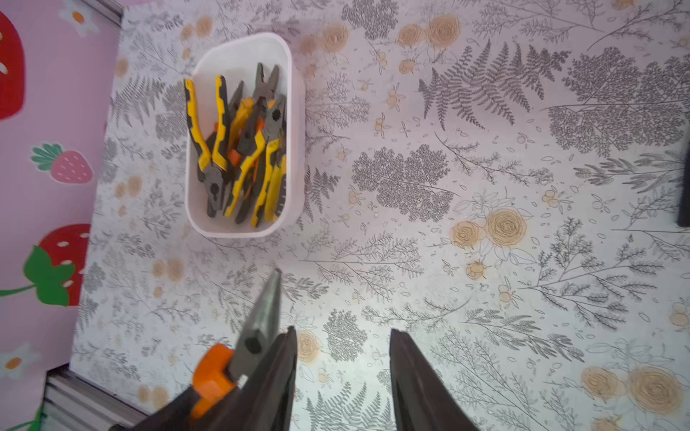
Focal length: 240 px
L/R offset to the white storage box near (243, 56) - 5.7 in to the left.
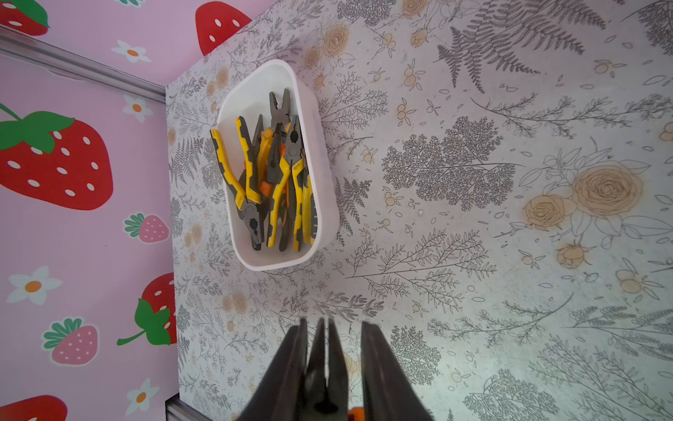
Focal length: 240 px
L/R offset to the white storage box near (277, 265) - 2.8 in to the left.
